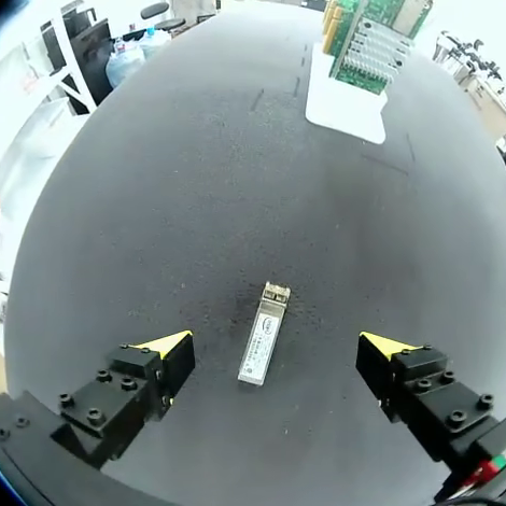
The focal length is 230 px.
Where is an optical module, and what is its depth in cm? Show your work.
Pixel: (266, 334)
Edges: (251, 330), (277, 338)
Size in pixels = √((277 − 251)² + (338 − 330)²) = 27 px
True size ≈ 1.4 cm
Distance = focal length × true size / size in pixels = 230 × 1.4 / 27 = 11.9 cm
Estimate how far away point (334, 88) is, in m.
0.160
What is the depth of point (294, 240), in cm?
14.1
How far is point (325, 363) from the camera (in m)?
0.121
